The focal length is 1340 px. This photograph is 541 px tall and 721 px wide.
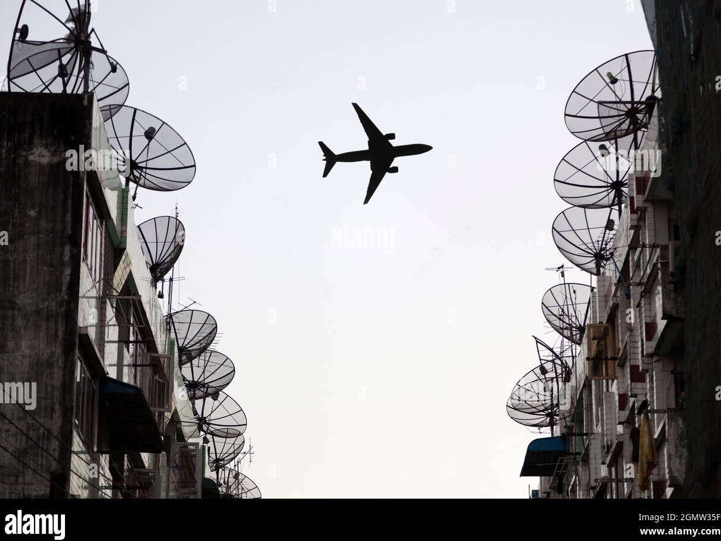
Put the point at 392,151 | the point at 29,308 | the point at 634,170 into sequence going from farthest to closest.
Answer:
the point at 392,151, the point at 634,170, the point at 29,308

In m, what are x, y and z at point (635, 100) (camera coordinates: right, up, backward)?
(8.55, 5.28, -41.63)

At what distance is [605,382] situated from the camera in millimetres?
53529

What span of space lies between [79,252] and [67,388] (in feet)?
11.7

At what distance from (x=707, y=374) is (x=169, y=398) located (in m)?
31.4

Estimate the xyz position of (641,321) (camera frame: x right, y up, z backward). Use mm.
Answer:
(8943, -1614, -42647)

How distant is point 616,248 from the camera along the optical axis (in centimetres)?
4620

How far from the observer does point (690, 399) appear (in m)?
25.4

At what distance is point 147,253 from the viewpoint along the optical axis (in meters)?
49.2

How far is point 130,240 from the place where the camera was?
4235 centimetres

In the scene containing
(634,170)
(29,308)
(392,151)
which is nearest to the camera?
(29,308)

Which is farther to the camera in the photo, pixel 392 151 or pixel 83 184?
pixel 392 151

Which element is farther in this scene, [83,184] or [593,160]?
[593,160]

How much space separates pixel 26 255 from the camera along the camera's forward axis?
113ft

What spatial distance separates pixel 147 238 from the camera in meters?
49.4

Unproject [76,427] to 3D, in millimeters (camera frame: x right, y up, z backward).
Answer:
(-7298, -4024, -34398)

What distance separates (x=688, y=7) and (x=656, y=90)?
18075 mm

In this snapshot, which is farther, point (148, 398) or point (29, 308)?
point (148, 398)

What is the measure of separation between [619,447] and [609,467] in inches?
103

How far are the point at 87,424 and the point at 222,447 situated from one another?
106ft

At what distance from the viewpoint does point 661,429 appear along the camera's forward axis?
39.8 metres

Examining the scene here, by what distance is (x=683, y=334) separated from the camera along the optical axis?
125 feet

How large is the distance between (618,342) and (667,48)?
22710 mm
